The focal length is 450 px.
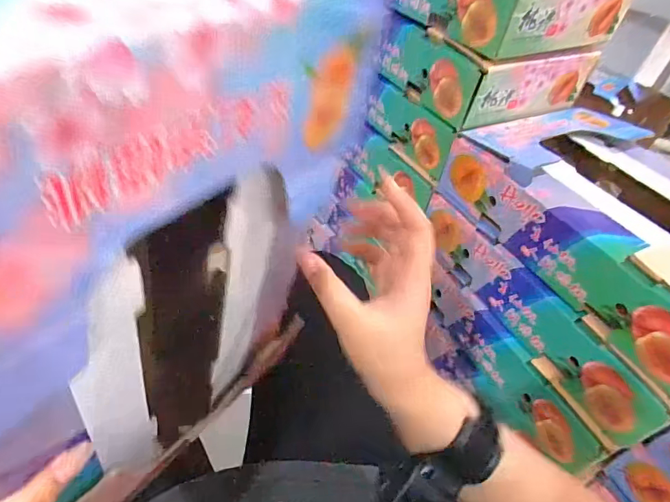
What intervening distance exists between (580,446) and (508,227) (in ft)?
0.97

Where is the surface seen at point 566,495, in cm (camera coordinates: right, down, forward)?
(16.3, 17.3, 33.5)

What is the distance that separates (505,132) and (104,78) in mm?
629

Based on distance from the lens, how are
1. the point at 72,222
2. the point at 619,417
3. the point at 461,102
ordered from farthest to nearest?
the point at 461,102
the point at 619,417
the point at 72,222

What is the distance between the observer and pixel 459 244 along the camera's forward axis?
0.70 m

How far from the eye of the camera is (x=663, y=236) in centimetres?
53.3

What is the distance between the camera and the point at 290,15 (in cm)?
17.4

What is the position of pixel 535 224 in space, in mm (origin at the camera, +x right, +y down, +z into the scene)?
(245, -33, 581)

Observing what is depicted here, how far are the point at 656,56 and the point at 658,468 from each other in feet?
5.11

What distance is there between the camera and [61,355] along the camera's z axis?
166mm

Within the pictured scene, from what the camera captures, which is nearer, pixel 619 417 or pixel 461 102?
pixel 619 417

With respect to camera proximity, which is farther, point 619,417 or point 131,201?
point 619,417

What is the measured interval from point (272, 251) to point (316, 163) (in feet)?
0.26

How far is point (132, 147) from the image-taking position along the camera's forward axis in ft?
0.47

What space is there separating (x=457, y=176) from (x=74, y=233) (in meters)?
0.61

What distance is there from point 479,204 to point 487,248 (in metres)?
0.06

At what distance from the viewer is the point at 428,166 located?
757 mm

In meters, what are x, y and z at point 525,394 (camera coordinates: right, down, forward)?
(0.264, 0.201, 0.656)

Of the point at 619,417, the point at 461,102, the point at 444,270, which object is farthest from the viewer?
the point at 444,270

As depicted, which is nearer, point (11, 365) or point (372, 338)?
point (11, 365)

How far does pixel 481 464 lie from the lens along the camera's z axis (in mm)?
320

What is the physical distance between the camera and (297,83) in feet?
0.67

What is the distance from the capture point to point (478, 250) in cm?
67.7
